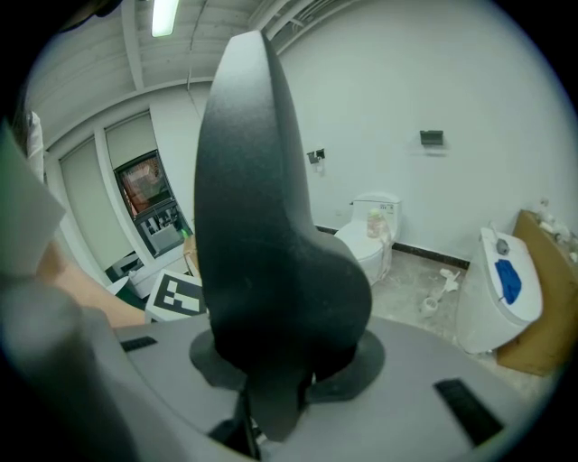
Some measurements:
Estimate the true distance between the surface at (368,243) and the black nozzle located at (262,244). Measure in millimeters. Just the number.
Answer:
867
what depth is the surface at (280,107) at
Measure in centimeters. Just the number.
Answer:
6
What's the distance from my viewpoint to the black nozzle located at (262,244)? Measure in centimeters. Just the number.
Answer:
6
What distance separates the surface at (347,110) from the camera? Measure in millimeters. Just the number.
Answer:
926
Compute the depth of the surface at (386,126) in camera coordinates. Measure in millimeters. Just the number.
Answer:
788
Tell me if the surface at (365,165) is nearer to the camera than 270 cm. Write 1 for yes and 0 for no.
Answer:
1
